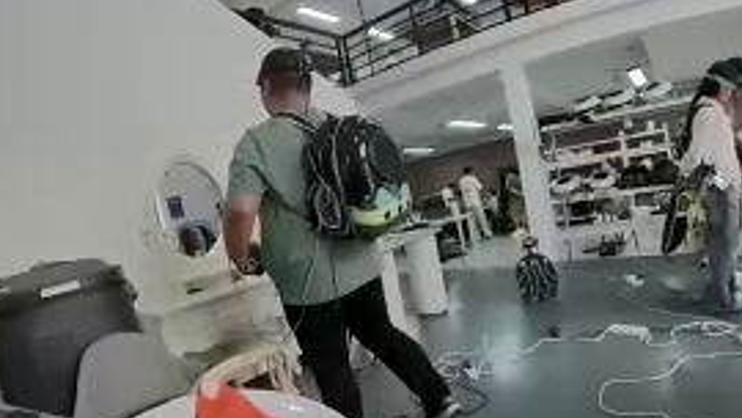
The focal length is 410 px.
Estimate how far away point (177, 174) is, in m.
2.242
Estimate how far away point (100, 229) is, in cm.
182.4
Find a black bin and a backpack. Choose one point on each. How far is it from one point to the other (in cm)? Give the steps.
Black bin: at (37, 323), depth ≈ 103.4 cm
Backpack: at (355, 169), depth ≈ 135.6 cm
Difference in the image plane ≈ 113.1 cm
Depth difference = 135.6 - 103.4 = 32.2 cm
Straight-line distance = √(difference in the image plane² + depth difference²) = √(113.1² + 32.2²) = 117.6 cm
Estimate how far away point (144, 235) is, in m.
2.027
